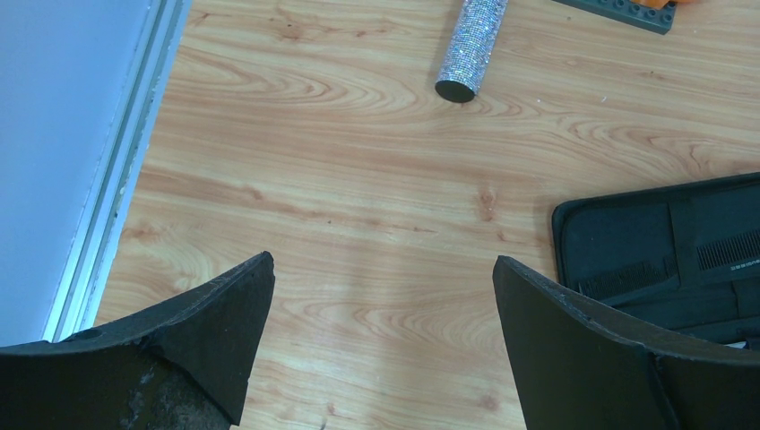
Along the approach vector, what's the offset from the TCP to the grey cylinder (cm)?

27.7 cm forward.

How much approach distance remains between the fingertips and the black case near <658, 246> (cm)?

About 10.8 cm along the axis.

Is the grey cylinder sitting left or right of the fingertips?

Right for the grey cylinder.

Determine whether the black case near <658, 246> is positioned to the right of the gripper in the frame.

Yes.

